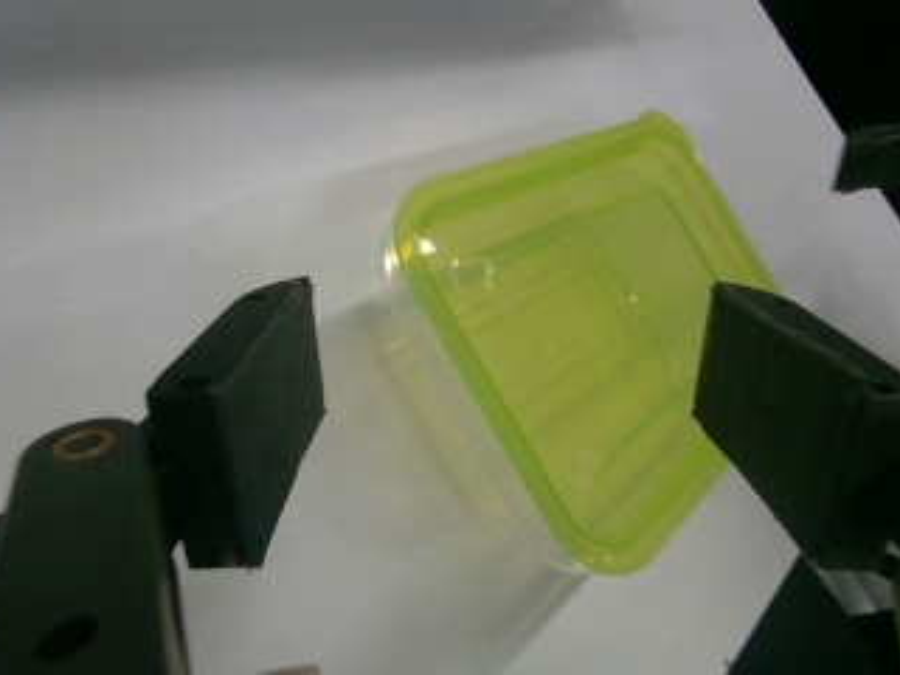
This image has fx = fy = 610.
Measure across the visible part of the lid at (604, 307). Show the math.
Real span ≈ 11.0 cm
Edge pixels: (517, 156), (707, 485)
Apparent span = √((707 - 517)² + (485 - 156)²) = 380 px
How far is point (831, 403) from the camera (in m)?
0.08
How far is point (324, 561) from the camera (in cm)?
15.7
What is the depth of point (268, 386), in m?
0.08
